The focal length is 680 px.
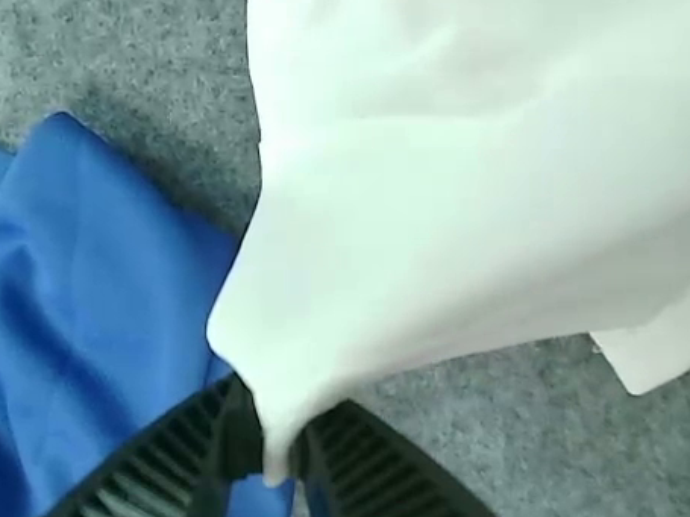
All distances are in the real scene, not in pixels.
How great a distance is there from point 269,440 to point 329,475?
0.021 metres

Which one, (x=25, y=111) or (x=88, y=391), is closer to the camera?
(x=88, y=391)

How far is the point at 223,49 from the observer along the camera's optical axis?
0.183 metres

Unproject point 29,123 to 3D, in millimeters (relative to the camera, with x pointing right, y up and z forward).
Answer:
(-90, 39, 192)

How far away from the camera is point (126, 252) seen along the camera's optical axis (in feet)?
0.547

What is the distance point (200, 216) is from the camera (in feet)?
0.631

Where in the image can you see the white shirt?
(493, 164)

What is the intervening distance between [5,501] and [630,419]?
16.3 centimetres

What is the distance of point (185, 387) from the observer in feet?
0.529

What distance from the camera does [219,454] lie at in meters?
0.105

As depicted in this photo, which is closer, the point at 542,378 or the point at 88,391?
the point at 88,391

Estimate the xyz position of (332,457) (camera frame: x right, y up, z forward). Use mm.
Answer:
(-2, -31, 107)

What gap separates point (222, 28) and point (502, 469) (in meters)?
0.144

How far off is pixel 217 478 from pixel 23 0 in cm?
15.2

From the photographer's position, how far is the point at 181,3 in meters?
0.182

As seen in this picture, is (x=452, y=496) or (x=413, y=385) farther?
(x=413, y=385)

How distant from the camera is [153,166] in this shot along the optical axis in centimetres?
19.1

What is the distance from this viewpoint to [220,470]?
0.105 meters
